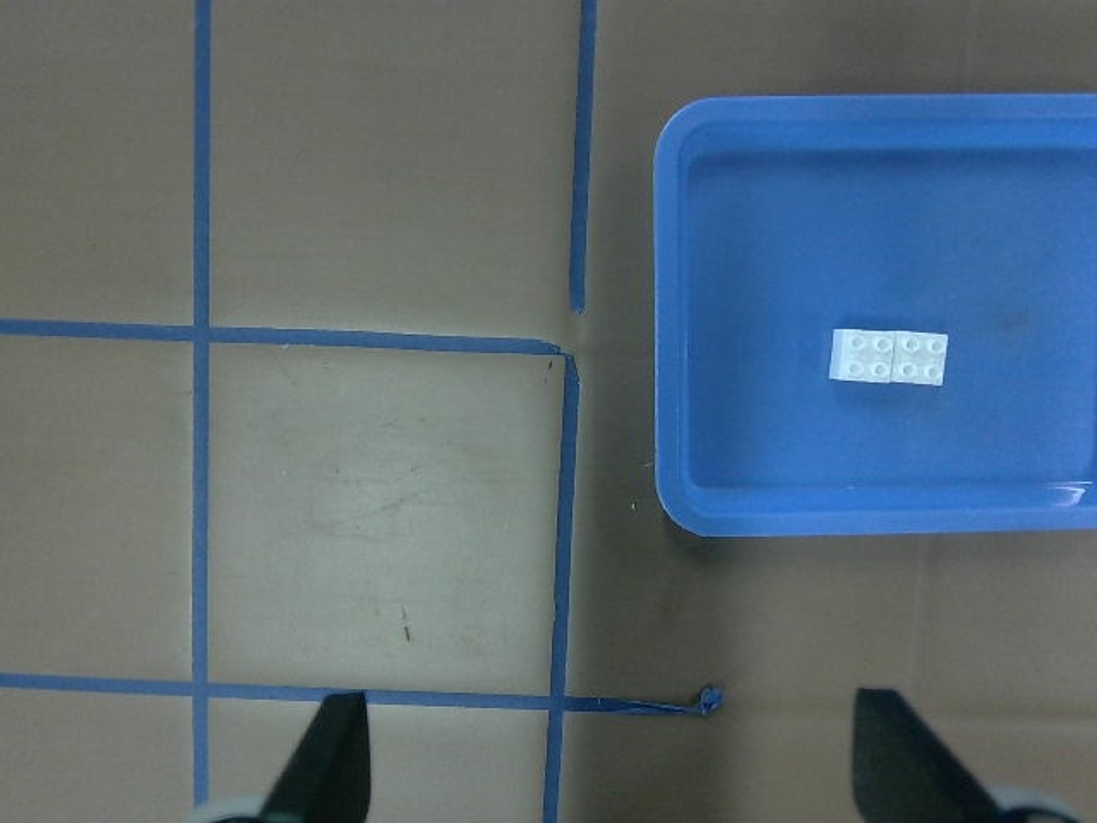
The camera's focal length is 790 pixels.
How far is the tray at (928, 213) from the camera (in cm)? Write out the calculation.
Physical size ≈ 26.4 cm
Edge pixels: (875, 96), (878, 531)
Size in the image = √((878 − 875)² + (531 − 96)²) = 435 px
Distance = focal length × physical size / size in the image = 790 × 26.4 / 435 = 47.9 cm
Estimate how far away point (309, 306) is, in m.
0.52
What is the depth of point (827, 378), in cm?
51.9
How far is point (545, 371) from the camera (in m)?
0.52
